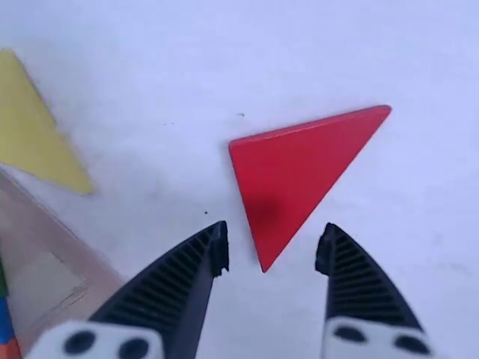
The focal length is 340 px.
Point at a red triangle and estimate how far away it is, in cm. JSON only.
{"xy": [299, 170], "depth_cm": 15.4}
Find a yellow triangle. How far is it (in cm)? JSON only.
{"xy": [32, 136], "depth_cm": 14.8}
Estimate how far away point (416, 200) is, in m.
0.161
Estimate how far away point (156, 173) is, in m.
0.161
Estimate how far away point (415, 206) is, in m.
0.162
